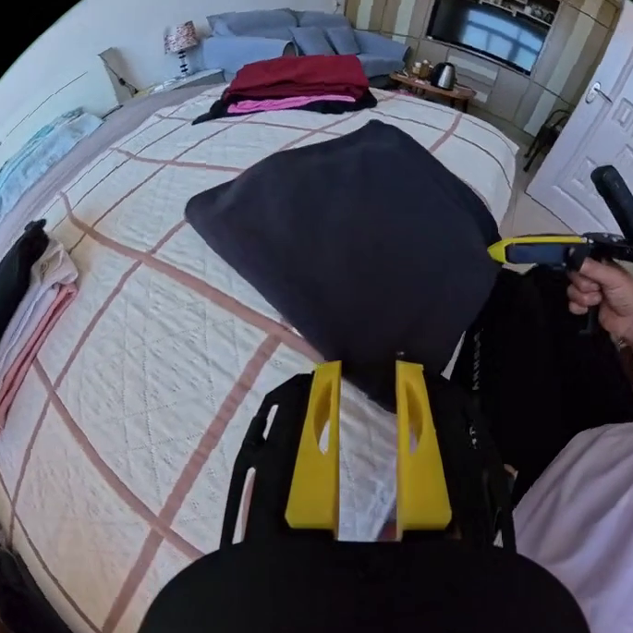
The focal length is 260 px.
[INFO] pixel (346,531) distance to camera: 14.0 cm
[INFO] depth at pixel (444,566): 3.2 cm
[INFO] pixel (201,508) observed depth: 14.0 cm
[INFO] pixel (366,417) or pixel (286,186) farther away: pixel (286,186)
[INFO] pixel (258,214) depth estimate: 24.2 cm
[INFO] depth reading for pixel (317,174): 27.2 cm
